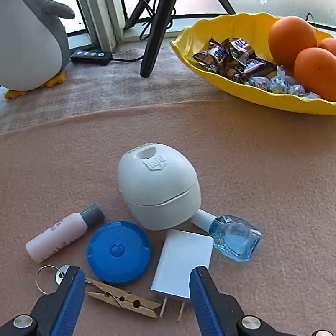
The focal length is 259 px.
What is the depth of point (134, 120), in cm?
27.0
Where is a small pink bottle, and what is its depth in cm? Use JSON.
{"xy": [62, 235], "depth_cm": 20.2}
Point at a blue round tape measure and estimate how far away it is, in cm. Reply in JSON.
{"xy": [119, 252], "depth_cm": 19.1}
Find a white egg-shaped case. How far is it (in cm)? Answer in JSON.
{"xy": [158, 187], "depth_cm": 16.2}
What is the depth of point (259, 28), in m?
0.28
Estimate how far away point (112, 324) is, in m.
0.18
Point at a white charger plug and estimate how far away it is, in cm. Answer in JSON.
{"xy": [181, 265], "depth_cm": 16.7}
